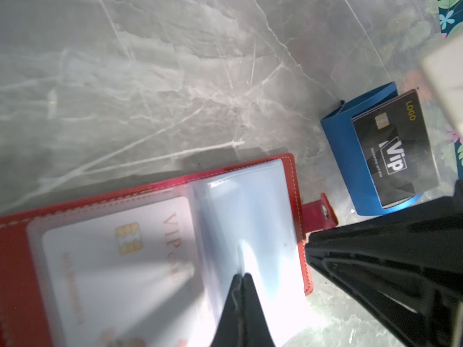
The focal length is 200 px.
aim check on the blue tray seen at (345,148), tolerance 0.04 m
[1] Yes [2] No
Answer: 2
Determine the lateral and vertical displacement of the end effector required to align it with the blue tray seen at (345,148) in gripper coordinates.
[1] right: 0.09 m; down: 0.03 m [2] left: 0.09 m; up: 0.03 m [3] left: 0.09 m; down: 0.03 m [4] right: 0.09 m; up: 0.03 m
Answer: 4
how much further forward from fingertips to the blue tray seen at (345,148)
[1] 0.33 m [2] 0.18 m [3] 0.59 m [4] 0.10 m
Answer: 4
